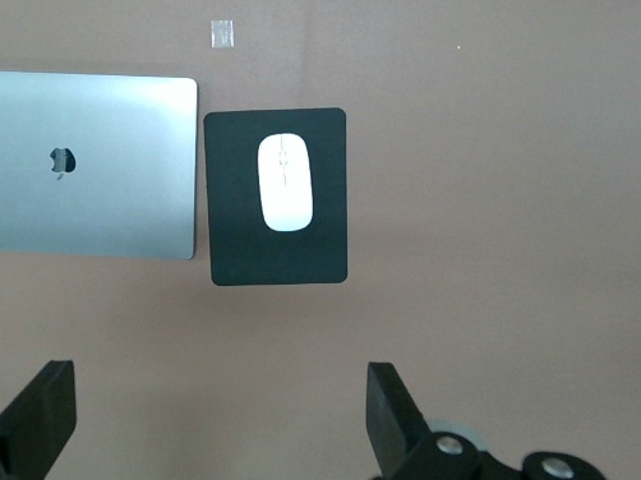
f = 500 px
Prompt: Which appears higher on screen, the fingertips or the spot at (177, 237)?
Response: the spot at (177, 237)

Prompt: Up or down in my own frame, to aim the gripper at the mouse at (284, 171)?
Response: up

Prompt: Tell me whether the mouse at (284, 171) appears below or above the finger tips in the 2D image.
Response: above

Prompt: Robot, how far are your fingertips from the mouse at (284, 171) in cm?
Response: 42.0 centimetres

